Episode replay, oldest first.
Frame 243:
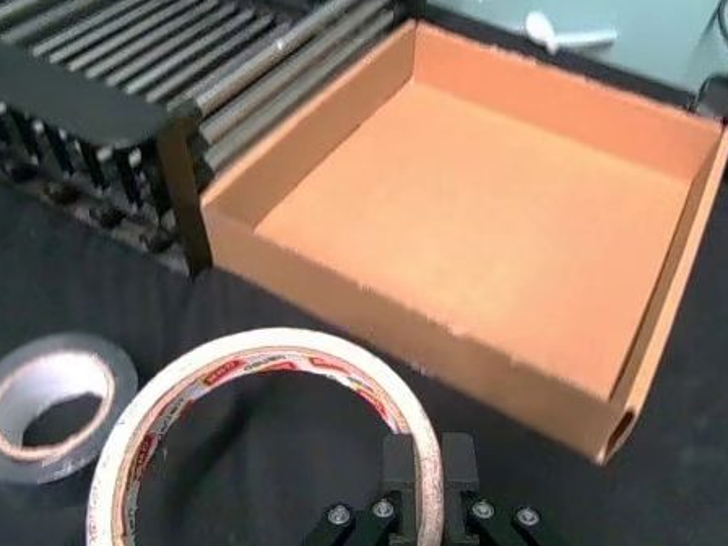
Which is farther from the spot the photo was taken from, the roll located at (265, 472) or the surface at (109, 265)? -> the surface at (109, 265)
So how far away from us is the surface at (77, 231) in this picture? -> about 32.7 cm
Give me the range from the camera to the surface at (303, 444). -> about 25.1 cm
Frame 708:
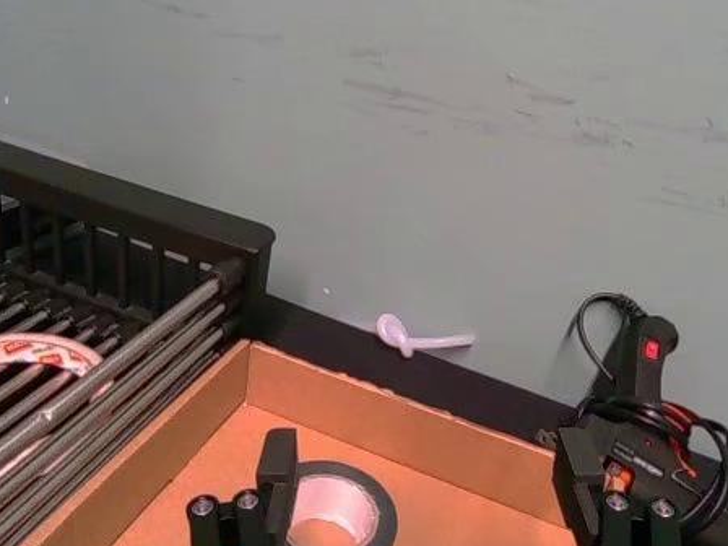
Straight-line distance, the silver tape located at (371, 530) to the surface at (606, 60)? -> about 25.7 cm
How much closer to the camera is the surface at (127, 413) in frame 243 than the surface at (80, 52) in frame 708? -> 27.8 cm
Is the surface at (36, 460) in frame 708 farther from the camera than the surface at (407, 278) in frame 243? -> nope
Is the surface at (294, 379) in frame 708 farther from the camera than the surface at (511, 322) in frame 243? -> yep
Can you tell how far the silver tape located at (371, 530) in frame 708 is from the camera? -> about 26.8 cm
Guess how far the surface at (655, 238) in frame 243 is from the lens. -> about 32.7 cm
